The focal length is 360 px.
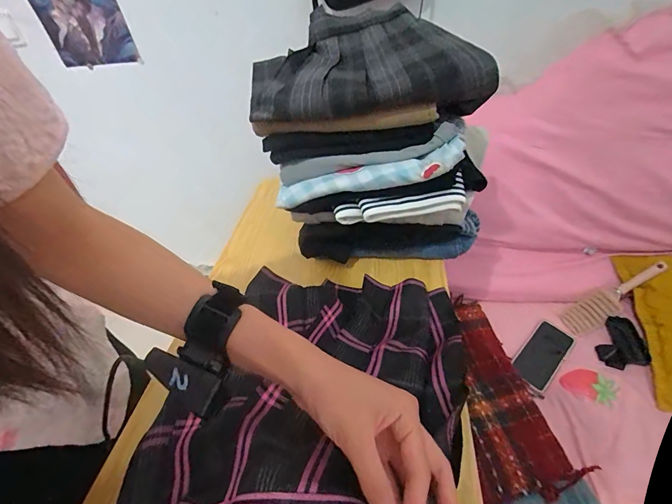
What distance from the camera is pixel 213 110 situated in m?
1.170

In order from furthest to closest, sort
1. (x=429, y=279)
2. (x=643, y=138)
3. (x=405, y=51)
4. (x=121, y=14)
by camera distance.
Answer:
(x=121, y=14)
(x=643, y=138)
(x=429, y=279)
(x=405, y=51)

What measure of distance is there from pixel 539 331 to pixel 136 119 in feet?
4.425

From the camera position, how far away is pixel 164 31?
1069 mm

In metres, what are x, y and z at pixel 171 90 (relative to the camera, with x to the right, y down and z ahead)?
(-0.507, -0.501, 1.145)

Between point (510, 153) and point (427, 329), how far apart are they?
501 mm

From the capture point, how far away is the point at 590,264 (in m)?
0.801

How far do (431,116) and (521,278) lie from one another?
1.820 ft

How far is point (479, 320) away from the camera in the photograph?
736 mm

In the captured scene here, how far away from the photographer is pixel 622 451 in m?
0.597

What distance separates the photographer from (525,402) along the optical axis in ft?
2.097

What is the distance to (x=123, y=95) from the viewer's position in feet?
3.893

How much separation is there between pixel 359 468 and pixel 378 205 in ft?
1.064

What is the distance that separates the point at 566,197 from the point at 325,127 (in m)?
0.614

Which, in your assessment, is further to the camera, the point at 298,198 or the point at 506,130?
the point at 506,130

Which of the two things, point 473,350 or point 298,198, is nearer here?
point 298,198

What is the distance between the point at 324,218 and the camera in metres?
0.541

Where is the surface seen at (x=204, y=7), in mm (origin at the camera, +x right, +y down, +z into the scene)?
(-361, -676, 1019)

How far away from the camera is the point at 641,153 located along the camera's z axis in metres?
0.695

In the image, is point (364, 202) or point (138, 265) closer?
point (138, 265)

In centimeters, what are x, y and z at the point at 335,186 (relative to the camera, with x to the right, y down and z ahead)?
(0.0, -8.6, 47.5)

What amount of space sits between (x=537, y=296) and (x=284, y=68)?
723mm

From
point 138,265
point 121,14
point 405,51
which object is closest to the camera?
point 138,265
